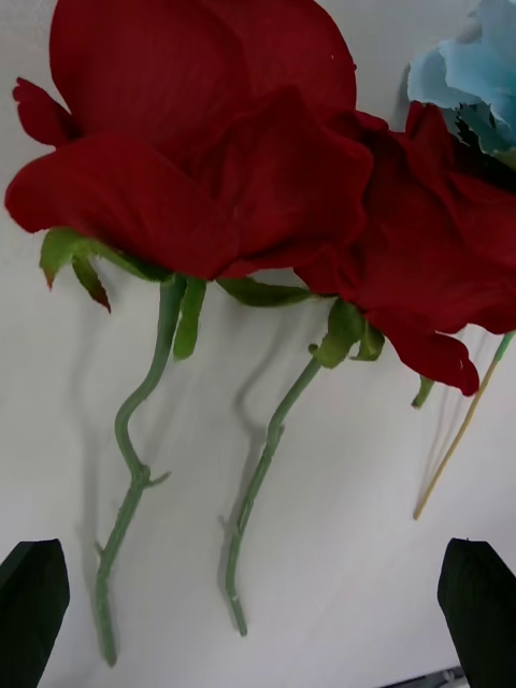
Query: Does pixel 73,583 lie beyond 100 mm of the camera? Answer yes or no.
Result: Yes.
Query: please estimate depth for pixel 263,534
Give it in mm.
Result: 238 mm.
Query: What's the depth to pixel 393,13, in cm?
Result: 13.7 cm.
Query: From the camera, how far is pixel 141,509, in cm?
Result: 19.8 cm.
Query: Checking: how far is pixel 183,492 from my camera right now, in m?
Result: 0.202 m.
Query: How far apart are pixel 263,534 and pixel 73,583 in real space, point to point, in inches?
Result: 3.9 in.
